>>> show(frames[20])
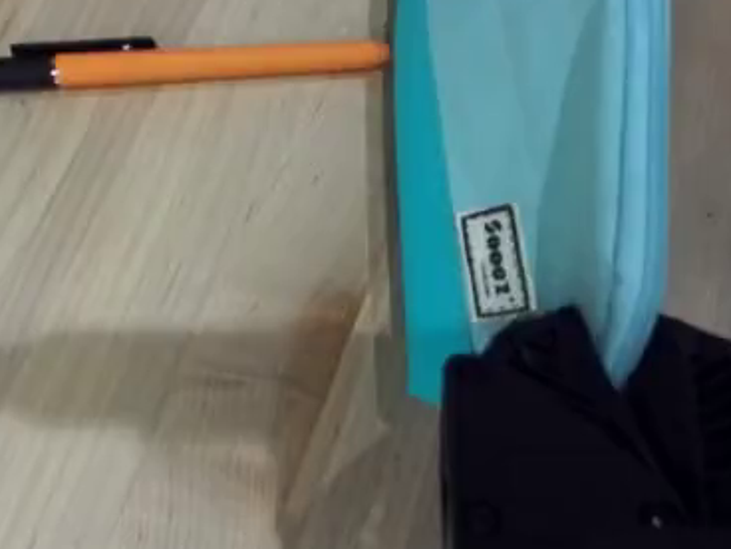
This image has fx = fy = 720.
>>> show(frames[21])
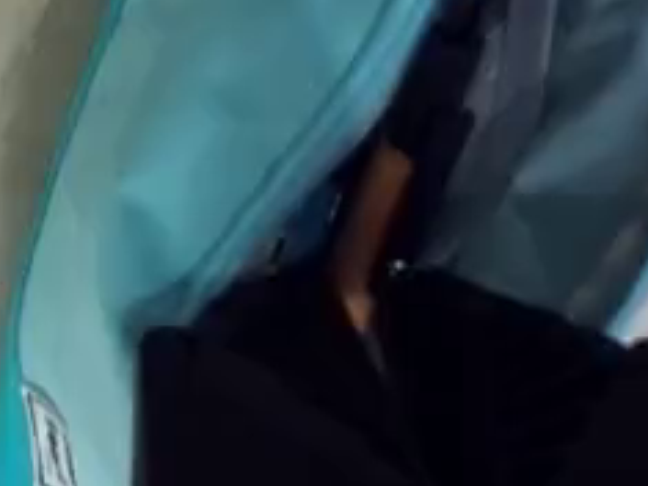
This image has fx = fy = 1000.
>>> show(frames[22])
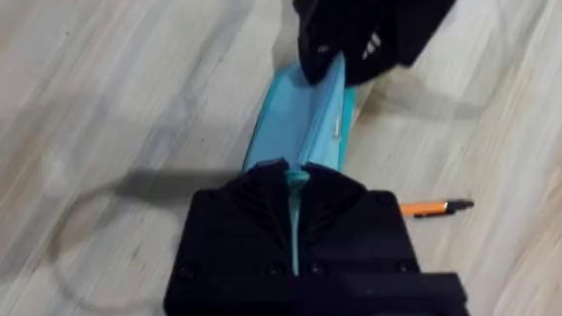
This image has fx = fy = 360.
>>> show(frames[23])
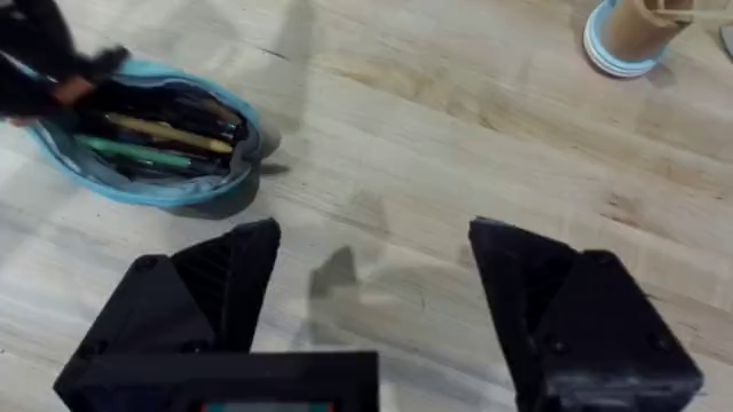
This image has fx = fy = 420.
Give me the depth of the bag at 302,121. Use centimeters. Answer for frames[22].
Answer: 26 cm.
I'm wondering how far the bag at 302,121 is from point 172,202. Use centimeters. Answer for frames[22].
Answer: 14 cm.
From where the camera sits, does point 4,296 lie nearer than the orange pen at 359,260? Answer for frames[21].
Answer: No.
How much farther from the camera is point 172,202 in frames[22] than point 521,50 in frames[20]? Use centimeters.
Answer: 11 cm.
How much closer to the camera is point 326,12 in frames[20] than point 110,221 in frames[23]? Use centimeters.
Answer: 12 cm.
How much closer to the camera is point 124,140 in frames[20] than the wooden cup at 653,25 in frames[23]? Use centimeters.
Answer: 10 cm.
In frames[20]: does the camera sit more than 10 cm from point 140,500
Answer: Yes.
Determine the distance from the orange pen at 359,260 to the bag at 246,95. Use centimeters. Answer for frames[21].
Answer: 4 cm.
